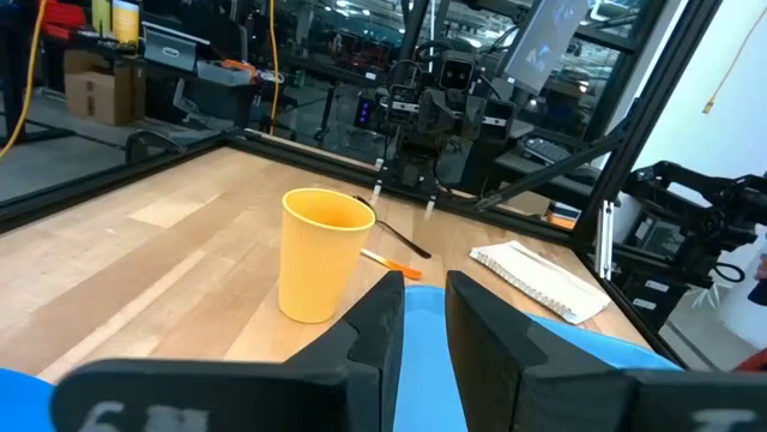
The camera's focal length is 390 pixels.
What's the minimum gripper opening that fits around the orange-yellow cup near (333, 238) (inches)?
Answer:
About 2.7 inches.
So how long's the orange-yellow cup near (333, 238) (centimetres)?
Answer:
About 12.7 centimetres.
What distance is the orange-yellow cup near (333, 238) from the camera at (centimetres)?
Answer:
About 32.4 centimetres.
